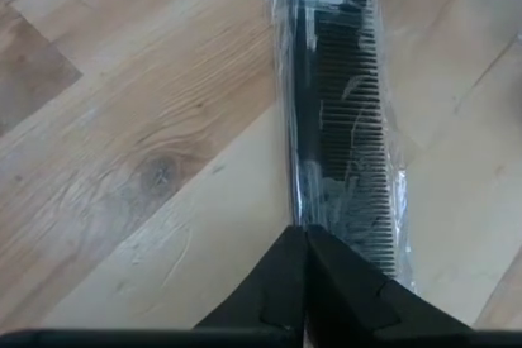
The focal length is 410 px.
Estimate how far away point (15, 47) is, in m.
0.105
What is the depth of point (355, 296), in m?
0.067
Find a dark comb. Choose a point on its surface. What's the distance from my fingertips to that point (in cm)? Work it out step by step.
Where the fingertips would meet: at (309, 241), depth: about 11.0 cm
Dark comb: at (340, 158), depth: about 10.7 cm
Forward = object depth - fingertip depth = 10.7 - 11.0 = -0.3 cm
Right of the fingertips: about 0.8 cm
Down from the fingertips: about -2.2 cm
Distance = sqrt(forward^2 + right^2 + down^2) = sqrt((-0.3)^2 + 0.8^2 + (-2.2)^2) = 2.4 cm
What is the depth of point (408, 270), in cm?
10.4
